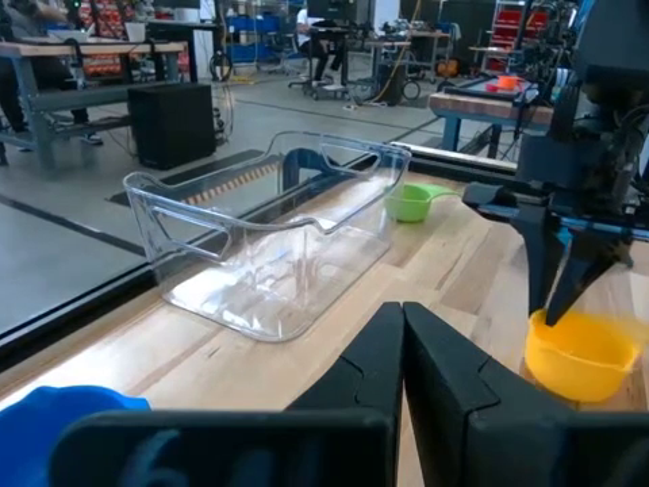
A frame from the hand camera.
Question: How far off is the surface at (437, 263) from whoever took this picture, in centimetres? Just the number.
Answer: 47

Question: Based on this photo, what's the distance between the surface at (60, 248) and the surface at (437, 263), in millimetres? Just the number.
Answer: 2126

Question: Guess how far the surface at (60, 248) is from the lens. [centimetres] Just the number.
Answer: 213

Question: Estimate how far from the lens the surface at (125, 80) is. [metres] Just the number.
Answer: 3.18

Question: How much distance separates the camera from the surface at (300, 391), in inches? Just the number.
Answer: 12

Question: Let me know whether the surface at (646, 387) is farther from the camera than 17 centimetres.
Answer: yes

